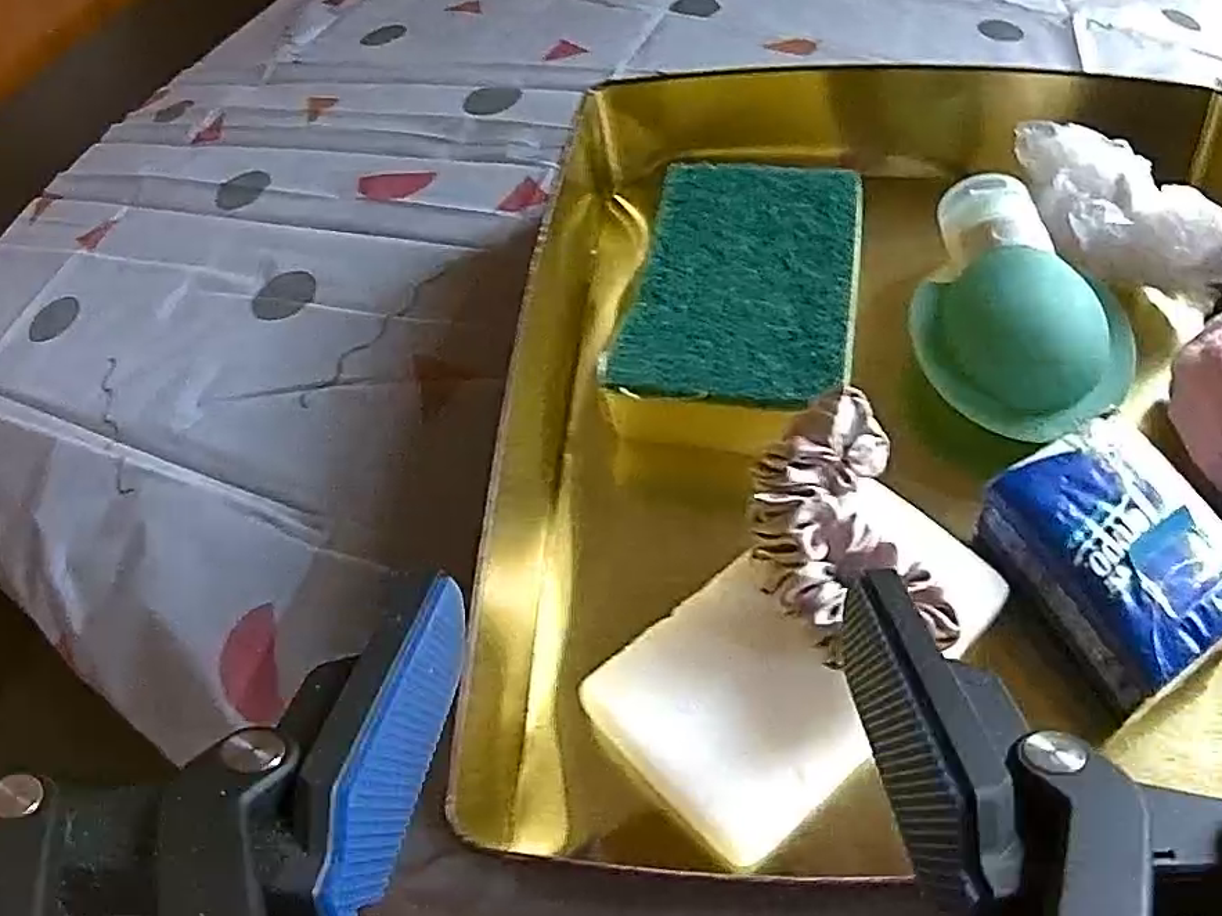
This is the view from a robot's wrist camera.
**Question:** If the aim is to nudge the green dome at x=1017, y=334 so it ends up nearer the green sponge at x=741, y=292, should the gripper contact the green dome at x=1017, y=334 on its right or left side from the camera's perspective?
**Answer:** right

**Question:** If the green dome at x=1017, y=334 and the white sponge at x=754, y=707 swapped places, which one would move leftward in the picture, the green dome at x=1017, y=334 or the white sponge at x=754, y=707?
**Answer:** the green dome

